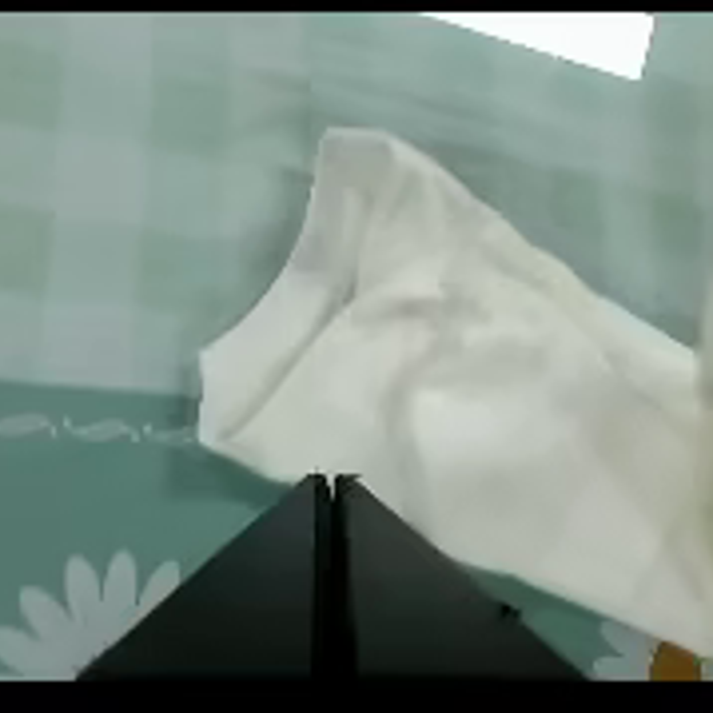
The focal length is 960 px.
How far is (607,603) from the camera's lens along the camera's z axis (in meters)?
0.509

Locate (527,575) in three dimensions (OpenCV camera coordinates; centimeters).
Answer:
(8.7, 11.2, 48.9)

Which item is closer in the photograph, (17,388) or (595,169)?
(17,388)

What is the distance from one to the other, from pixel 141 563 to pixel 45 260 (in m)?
0.134

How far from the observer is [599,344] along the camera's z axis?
533 mm

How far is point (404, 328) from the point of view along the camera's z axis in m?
0.481

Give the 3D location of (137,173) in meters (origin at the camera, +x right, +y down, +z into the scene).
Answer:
(-0.099, -0.083, 0.430)

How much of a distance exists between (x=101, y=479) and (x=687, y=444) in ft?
1.099

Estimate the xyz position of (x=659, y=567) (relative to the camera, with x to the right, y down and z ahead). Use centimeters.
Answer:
(16.7, 11.6, 52.8)

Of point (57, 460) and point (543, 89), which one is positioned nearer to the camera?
point (57, 460)

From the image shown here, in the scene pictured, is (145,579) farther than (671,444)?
No

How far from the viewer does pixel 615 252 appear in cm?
55.7

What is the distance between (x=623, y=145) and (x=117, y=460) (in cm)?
35.3

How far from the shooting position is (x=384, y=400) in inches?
18.48

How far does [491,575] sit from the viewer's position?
1.589ft

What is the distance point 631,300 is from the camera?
558mm

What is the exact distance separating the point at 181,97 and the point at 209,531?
7.90 inches

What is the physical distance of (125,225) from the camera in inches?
16.67

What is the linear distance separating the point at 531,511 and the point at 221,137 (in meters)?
0.243

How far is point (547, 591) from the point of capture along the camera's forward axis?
0.497 meters

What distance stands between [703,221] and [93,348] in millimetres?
385
